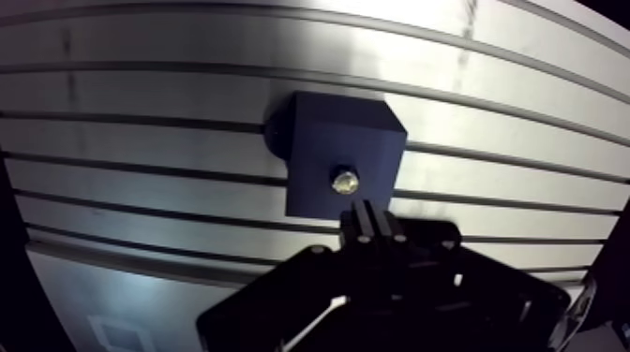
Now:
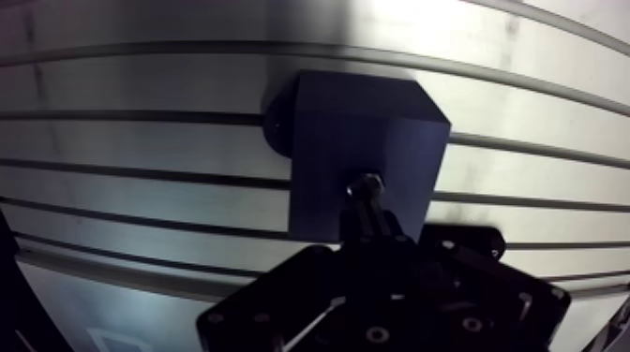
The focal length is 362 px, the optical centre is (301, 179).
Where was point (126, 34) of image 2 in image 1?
[154, 53]
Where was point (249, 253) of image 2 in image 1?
[244, 241]
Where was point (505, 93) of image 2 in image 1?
[457, 110]
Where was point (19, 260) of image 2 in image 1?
[28, 249]
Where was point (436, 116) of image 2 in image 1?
[397, 127]
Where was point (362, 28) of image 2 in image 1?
[343, 59]
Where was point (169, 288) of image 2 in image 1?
[171, 274]
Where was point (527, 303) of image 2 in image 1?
on the gripper
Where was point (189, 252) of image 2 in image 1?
[192, 240]
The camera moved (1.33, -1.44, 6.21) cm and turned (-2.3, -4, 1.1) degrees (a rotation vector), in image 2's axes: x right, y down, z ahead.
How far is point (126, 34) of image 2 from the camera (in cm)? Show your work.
Match in image 1: (154, 53)
Lens distortion: too large to triangulate
Estimated depth ~ 20.5 cm
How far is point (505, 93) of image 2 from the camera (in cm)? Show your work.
Match in image 1: (457, 110)
Lens distortion: too large to triangulate
Estimated depth ~ 21.4 cm
